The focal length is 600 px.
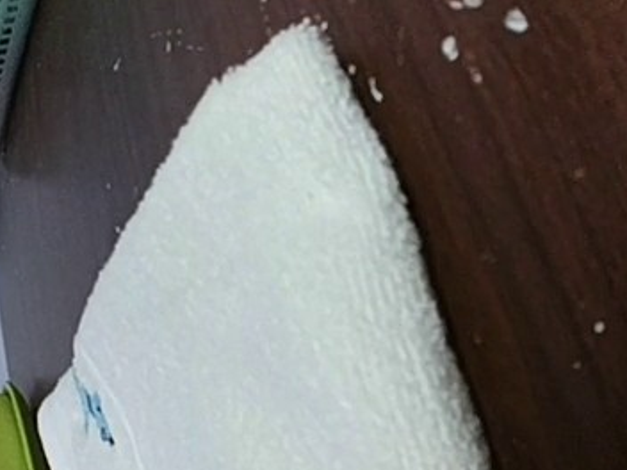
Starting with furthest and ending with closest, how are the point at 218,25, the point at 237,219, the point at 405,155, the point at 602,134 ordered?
the point at 218,25 > the point at 237,219 > the point at 405,155 > the point at 602,134

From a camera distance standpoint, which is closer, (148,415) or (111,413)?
(148,415)

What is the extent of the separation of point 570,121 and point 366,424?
0.06 meters

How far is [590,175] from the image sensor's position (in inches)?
2.92

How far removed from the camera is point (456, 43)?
9.3 centimetres

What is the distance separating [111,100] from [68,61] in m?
0.10

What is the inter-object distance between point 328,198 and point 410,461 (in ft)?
0.15

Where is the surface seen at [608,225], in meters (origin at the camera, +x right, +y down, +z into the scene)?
(0.038, -0.002, 0.072)

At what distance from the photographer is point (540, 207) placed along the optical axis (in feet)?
0.26

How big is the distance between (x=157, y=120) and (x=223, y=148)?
0.07m

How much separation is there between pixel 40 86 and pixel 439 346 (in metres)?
0.37

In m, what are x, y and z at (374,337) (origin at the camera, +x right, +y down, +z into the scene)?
(0.010, 0.017, 0.096)

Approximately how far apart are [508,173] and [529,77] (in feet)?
0.05

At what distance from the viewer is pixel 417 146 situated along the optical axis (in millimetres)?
100

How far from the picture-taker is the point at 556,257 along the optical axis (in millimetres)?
78

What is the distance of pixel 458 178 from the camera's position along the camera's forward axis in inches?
3.65

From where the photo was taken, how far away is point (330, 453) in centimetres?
10.2

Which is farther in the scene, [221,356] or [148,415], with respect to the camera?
[148,415]

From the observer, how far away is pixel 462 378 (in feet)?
0.30

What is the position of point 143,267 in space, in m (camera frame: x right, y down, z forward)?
(-0.048, 0.008, 0.165)

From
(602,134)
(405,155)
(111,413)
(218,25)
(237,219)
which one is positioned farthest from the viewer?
(111,413)

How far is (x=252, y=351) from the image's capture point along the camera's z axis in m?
0.12

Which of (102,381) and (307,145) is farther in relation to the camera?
(102,381)
